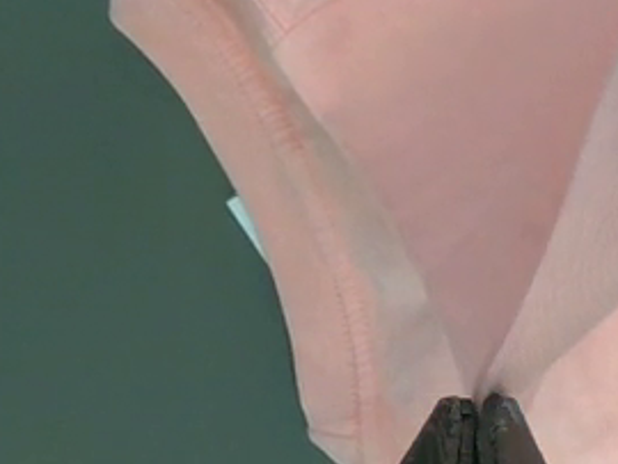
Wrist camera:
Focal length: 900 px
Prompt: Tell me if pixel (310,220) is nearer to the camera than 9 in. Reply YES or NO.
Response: NO

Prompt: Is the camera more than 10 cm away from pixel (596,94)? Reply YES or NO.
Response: YES

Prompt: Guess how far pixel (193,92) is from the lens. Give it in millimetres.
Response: 298

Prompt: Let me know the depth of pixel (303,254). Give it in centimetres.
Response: 29.5

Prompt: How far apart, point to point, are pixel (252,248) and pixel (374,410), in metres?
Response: 0.067

